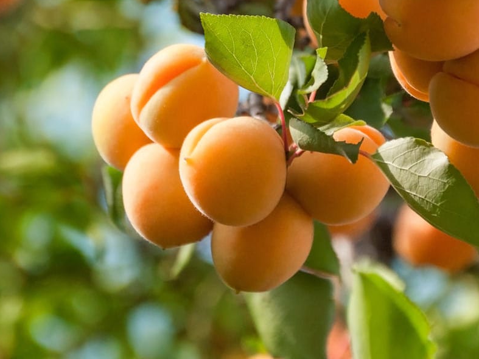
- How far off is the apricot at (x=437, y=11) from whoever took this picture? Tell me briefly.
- Estimated at 0.550m.
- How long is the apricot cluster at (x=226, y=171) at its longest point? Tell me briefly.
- 0.113m end to end.
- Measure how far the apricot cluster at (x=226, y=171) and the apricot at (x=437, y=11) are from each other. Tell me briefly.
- Just about 0.099m.
